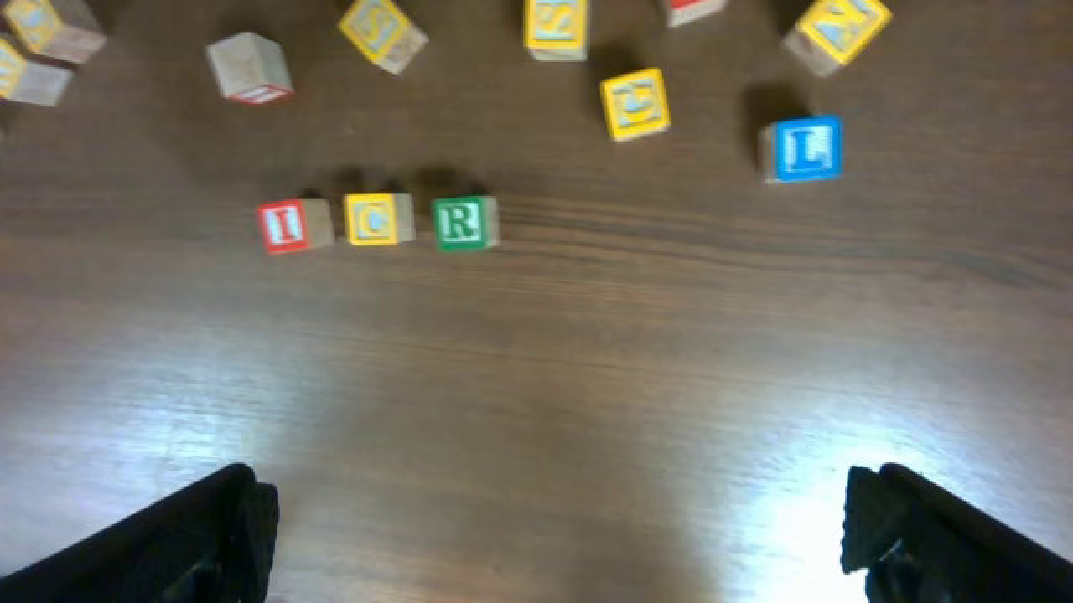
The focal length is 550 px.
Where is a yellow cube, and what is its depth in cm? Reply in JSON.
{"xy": [634, 94], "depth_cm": 28.8}
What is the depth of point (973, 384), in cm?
31.7
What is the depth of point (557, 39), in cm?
28.9
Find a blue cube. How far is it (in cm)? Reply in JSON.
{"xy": [802, 148], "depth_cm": 27.9}
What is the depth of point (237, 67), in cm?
32.0
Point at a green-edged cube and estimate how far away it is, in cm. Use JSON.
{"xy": [463, 215], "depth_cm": 31.6}
